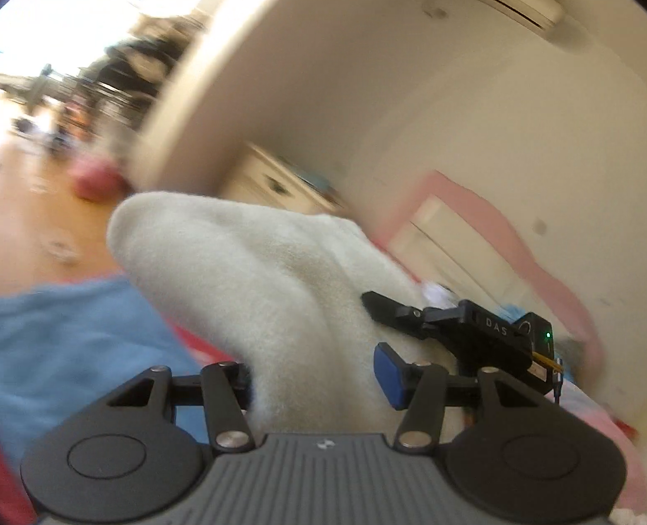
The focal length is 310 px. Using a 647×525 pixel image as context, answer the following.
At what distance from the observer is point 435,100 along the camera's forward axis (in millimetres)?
1467

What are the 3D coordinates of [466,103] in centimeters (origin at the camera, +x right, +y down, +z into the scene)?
(77.2, -87.5, 141.5)

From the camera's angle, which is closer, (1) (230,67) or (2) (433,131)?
(1) (230,67)

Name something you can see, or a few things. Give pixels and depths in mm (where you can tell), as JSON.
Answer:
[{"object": "headboard", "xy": [525, 259], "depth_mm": 1326}, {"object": "fluffy garment", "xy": [255, 284]}, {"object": "blue cloth", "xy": [69, 337]}, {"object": "walls", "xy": [404, 85], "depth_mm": 1520}]

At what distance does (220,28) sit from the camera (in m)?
1.116

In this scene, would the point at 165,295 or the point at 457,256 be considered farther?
the point at 457,256

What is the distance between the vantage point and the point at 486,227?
1.381m

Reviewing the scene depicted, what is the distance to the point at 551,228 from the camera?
1295 mm

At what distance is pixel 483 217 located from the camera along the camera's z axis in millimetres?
1389

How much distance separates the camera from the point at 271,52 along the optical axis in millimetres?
1252

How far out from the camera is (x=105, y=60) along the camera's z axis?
104.0 centimetres

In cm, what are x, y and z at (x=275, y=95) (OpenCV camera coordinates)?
(-25.1, -88.4, 146.6)

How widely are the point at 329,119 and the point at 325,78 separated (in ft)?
0.843

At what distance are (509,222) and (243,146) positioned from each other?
1.451 metres

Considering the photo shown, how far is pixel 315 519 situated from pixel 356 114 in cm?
182.3

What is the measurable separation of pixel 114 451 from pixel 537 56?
220.3 centimetres

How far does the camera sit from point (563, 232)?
1268 millimetres

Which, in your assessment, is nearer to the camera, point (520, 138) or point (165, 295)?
point (165, 295)
